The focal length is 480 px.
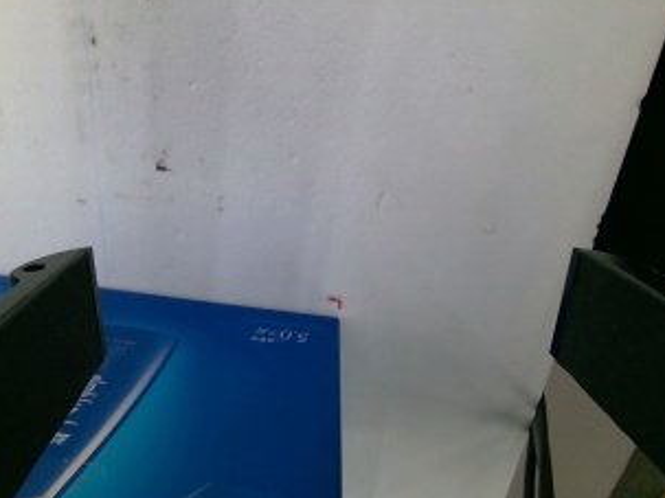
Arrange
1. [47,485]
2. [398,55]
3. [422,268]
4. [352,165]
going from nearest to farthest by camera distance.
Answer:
[47,485] < [398,55] < [352,165] < [422,268]

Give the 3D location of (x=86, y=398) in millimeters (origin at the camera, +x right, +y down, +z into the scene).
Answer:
(-115, 70, 211)

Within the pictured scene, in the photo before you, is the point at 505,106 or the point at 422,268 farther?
the point at 422,268

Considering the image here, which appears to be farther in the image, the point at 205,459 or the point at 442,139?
the point at 442,139

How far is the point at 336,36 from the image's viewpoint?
254 millimetres

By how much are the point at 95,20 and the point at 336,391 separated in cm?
23.7

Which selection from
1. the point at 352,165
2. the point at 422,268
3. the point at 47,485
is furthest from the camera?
the point at 422,268

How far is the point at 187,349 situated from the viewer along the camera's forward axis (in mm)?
258

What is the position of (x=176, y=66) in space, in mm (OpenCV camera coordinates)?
(-86, -101, 257)

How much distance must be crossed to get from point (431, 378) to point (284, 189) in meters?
0.165

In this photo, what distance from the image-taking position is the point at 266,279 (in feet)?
1.002

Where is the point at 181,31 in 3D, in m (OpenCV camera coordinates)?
(-0.082, -0.117, 0.250)

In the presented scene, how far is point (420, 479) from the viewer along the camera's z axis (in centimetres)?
36.9

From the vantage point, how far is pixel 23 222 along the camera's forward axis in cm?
29.0

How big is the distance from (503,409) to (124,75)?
32.8 centimetres

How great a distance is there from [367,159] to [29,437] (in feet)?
0.770

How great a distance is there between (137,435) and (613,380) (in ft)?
0.595

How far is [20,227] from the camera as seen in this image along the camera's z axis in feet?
0.955

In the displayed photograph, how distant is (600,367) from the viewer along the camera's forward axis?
0.294 ft

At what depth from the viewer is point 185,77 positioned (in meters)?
0.259

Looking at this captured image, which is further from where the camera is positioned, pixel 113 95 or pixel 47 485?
pixel 113 95

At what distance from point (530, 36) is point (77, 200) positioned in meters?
0.274

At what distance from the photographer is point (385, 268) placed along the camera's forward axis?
0.304 meters
